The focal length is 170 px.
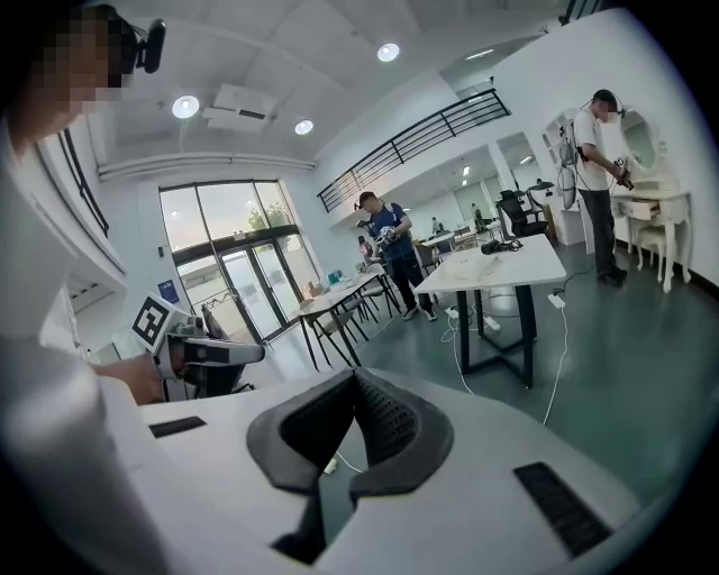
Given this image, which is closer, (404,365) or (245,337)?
(404,365)

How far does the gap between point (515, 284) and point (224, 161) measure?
5.76 m

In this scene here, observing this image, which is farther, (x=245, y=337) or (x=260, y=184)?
(x=260, y=184)

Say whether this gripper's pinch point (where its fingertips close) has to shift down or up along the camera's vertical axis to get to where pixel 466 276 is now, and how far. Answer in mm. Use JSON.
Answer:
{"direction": "up", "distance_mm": 85}

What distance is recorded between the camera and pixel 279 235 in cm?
459.6

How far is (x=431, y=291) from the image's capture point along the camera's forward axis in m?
0.81

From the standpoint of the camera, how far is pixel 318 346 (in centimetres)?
255.8

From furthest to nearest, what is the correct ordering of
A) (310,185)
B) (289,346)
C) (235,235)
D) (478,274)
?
(310,185)
(235,235)
(289,346)
(478,274)

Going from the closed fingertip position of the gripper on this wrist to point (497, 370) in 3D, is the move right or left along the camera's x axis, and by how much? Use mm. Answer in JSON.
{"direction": "right", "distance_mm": 973}

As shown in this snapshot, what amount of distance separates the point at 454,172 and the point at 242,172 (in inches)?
250.06

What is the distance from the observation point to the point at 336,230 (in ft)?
20.64

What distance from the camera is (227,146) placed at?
9.811 feet

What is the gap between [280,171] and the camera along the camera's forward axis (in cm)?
472.2

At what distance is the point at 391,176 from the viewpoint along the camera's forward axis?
14.268 feet

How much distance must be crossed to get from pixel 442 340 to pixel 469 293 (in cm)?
101.5

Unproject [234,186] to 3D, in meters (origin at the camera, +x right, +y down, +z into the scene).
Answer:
(-3.449, -2.709, 3.769)

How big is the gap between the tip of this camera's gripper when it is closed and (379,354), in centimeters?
180.3

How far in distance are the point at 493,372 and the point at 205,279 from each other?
485.5 cm

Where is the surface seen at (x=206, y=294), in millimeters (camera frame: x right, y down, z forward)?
(-3289, 247, 2977)

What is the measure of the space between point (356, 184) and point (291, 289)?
12.464 feet

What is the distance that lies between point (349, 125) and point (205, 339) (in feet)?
21.28

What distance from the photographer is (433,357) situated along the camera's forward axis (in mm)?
1353

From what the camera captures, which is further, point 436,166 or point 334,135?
point 334,135

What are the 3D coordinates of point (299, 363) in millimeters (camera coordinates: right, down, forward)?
(-860, 1188, 2319)

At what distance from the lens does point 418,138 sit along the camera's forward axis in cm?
354.6

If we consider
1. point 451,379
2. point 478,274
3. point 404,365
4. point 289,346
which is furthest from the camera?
point 289,346

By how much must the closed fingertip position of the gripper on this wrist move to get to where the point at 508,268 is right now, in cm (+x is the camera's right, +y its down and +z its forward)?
(69.0, -11.9, 51.3)
